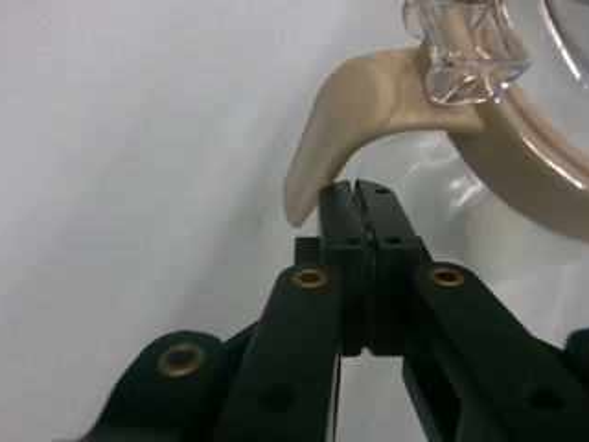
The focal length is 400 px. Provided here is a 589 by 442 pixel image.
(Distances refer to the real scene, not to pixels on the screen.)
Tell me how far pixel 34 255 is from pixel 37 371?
0.127ft

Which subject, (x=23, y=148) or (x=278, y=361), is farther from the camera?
(x=23, y=148)

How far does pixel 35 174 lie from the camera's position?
15.4cm

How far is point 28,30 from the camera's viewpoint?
6.81 inches

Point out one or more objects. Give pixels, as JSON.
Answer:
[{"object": "clear plastic clasp", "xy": [468, 56]}]

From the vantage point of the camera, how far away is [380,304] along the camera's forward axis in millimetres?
84

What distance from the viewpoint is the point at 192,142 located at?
0.17 m

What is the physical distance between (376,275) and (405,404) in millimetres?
82

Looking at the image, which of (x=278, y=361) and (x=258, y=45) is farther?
(x=258, y=45)

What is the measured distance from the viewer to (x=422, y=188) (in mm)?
174

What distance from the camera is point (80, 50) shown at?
0.566 ft

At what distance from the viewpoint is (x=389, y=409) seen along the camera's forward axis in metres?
0.14

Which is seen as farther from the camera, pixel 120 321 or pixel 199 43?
pixel 199 43

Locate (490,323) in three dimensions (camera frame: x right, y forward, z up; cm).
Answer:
(3.1, 6.1, -1.6)

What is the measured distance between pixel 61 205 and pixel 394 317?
128 millimetres

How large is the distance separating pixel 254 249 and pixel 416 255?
8.2 centimetres

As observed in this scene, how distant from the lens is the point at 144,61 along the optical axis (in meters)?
0.17

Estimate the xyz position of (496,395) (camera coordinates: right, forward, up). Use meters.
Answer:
(0.025, 0.048, -0.022)
